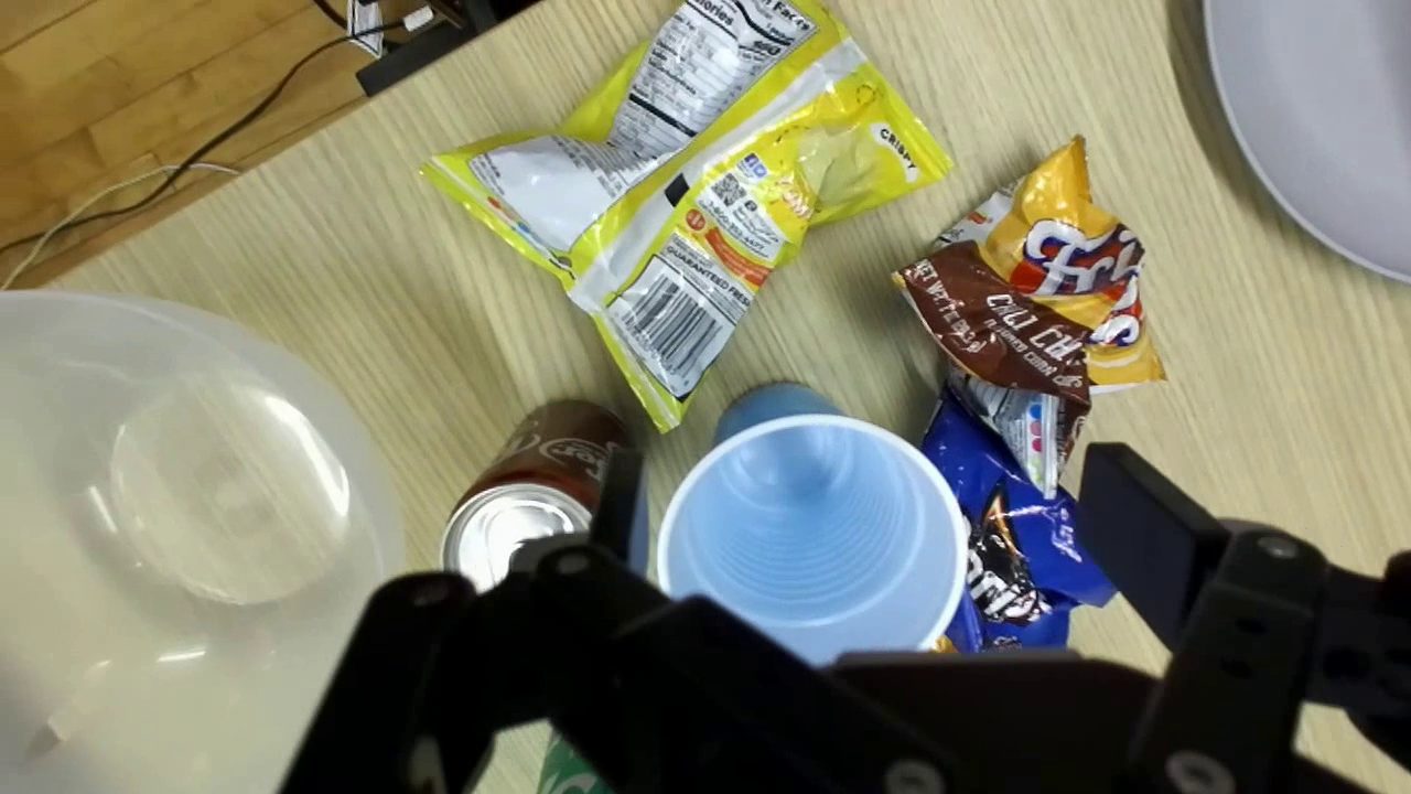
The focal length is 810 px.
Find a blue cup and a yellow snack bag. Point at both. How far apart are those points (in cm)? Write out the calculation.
Blue cup: pixel (816, 530), depth ≈ 33.0 cm
Yellow snack bag: pixel (1061, 249), depth ≈ 31.4 cm
Offset across the image ≈ 14.6 cm
Depth offset = 33.0 - 31.4 = 1.6 cm
Distance = √(offset across the image² + depth offset²) = √(14.6² + 1.6²) = 14.7 cm
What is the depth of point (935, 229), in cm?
34.0
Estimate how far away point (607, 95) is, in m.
0.307
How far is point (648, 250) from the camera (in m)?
0.284
